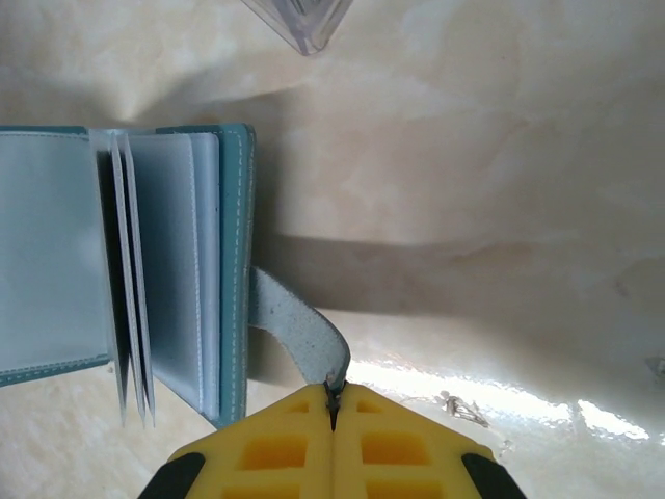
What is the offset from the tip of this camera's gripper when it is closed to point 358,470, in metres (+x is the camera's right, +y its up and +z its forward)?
(0.003, 0.004, -0.034)

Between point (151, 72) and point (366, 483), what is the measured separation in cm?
16.5

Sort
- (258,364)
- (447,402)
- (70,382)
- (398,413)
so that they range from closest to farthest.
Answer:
(398,413), (447,402), (258,364), (70,382)

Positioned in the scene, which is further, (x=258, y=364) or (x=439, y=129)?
(x=258, y=364)

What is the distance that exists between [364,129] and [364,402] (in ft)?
0.249

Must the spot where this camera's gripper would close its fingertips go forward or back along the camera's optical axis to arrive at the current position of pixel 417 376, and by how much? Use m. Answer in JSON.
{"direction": "forward", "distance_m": 0.031}

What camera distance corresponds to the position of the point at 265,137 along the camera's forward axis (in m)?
0.137

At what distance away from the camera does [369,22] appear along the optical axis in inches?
4.45

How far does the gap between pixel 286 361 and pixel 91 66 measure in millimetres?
153

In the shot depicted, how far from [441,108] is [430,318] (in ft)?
0.191

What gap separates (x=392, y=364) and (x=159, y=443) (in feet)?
0.457

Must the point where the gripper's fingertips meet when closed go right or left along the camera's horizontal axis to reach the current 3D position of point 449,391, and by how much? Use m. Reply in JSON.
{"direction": "right", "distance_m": 0.034}

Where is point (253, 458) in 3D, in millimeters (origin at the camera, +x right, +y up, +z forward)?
(-14, -35, 70)

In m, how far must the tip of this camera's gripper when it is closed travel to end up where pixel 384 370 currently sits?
0.039

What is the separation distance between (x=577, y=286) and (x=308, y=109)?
9.0 cm

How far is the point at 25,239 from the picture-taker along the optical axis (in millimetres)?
129

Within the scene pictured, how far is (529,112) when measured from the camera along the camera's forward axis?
9.7 centimetres

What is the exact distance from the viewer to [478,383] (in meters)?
0.115

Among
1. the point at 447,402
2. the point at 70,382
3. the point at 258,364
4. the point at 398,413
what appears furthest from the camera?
the point at 70,382

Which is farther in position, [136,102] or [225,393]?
[136,102]

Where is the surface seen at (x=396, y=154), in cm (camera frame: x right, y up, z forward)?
(1.8, 2.8, 11.6)

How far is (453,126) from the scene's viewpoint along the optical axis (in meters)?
0.107

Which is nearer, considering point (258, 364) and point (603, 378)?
point (603, 378)

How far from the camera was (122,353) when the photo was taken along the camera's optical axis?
0.132 metres

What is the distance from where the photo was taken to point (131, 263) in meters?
0.125

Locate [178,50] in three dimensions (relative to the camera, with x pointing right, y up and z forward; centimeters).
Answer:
(-5.7, 7.6, 15.0)

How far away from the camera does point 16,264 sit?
5.06 inches
